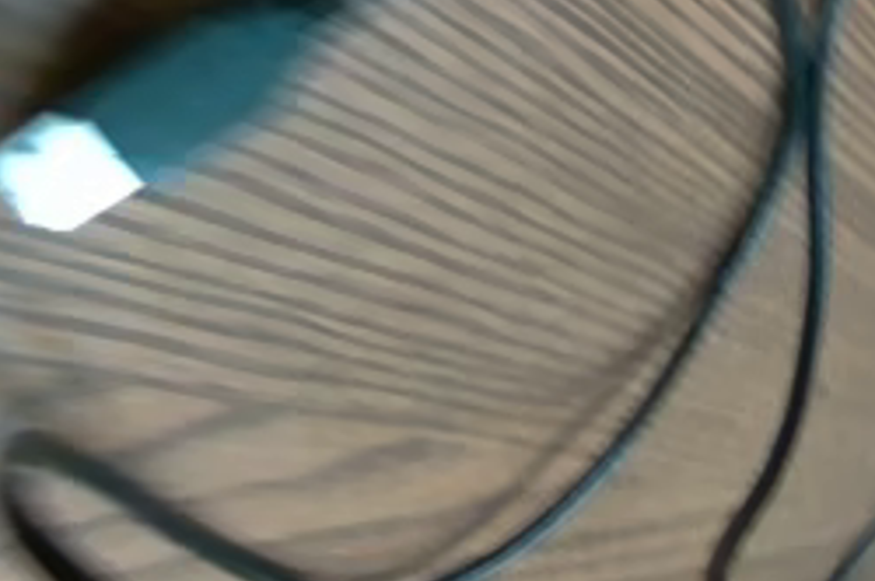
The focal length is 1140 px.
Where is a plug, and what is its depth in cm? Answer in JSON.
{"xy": [148, 117], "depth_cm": 13.9}
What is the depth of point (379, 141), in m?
0.180
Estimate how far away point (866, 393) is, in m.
0.375
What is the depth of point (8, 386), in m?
0.159
